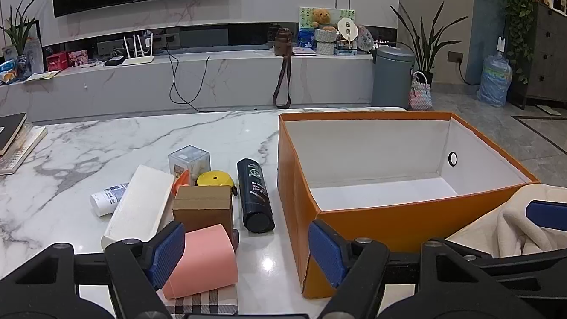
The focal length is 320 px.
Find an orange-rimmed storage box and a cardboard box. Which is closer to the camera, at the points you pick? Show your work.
Orange-rimmed storage box: at (397, 179), depth ≈ 47.8 cm
Cardboard box: at (198, 206), depth ≈ 31.7 cm
Depths: 31.7 < 47.8
Closer: cardboard box
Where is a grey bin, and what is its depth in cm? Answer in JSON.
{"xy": [394, 63], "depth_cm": 164.3}
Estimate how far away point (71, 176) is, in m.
0.526
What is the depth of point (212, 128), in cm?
69.3
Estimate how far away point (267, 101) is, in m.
1.948
